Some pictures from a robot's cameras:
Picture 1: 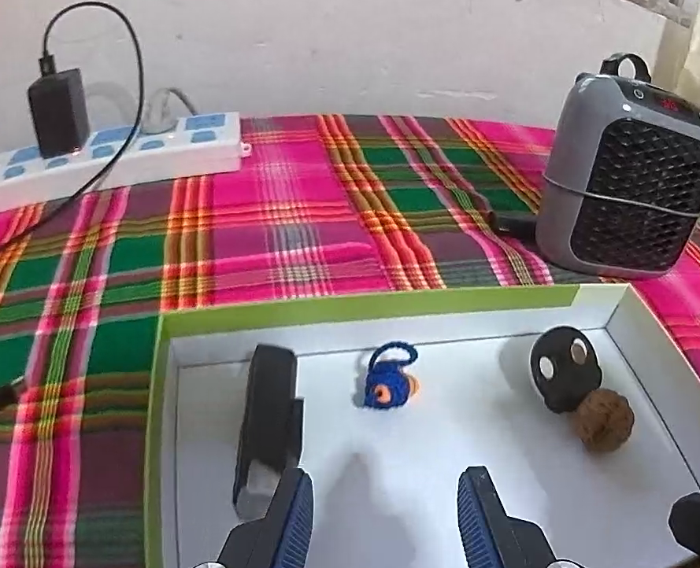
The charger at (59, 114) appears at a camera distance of 31 cm.
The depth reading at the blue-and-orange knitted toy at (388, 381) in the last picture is 19 cm.
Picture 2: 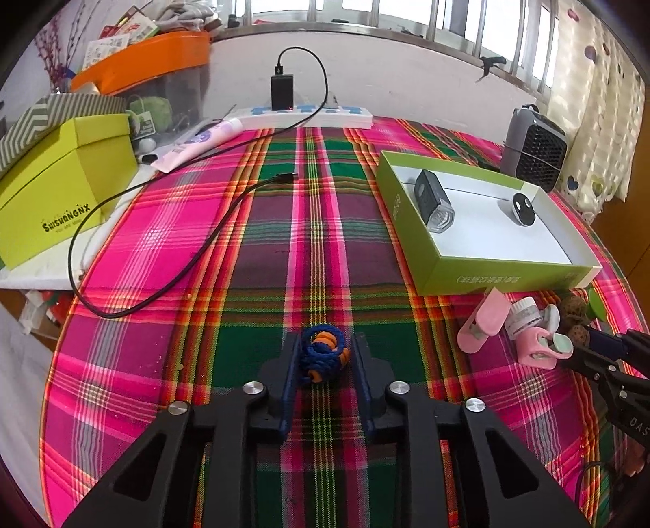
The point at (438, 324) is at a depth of 14 cm.
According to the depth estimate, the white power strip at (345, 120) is 35 cm from the camera.
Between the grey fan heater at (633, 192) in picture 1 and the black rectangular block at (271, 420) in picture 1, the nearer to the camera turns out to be the black rectangular block.
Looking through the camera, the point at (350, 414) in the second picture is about 10 cm away.
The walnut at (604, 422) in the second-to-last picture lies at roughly 18 cm from the camera.
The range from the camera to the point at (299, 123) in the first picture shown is 45 cm.
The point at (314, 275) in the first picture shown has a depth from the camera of 27 cm.
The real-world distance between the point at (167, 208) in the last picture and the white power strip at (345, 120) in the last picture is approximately 31 cm.
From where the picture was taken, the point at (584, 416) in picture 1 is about 19 cm away.
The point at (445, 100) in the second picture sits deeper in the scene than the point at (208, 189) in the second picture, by 23 cm.
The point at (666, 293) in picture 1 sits 29 cm from the camera.
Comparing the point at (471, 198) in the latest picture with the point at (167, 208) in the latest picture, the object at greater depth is the point at (471, 198) in the latest picture.
